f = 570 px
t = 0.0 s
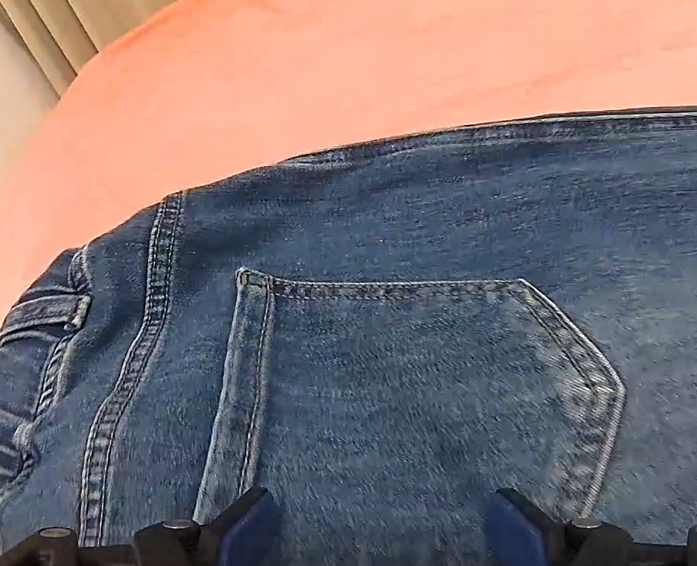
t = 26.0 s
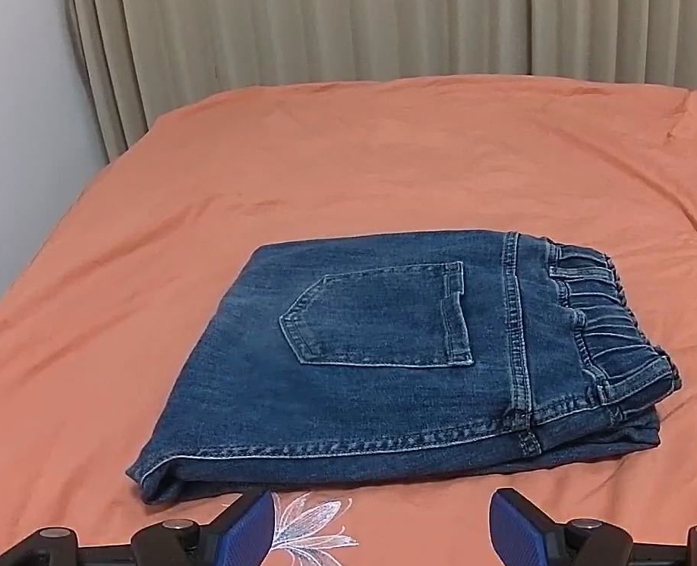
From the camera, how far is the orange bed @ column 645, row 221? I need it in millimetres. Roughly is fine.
606 mm.
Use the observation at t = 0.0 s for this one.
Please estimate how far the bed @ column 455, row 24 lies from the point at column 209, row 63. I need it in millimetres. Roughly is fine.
Looks like 212 mm.
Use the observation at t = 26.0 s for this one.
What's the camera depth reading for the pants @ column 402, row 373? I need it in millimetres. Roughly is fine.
Estimated at 378 mm.
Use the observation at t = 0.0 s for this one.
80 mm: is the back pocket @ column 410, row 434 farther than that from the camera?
yep
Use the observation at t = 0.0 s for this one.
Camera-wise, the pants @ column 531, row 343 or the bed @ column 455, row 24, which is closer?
It looks like the pants is nearer.
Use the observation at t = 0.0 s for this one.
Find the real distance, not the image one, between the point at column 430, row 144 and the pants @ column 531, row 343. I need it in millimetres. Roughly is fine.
Estimated: 106 mm.
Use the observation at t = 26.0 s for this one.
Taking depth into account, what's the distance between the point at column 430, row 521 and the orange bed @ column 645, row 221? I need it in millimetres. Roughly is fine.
Looks like 476 mm.
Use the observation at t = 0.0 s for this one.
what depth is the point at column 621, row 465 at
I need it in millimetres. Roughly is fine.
I'd estimate 140 mm.
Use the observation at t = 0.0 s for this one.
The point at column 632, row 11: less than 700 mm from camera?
yep
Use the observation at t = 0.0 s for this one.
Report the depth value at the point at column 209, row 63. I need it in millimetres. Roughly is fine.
455 mm from the camera.
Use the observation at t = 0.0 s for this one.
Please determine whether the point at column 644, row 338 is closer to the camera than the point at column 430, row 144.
yep
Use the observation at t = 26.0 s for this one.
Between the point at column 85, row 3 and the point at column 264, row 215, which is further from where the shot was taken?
The point at column 85, row 3 is farther.
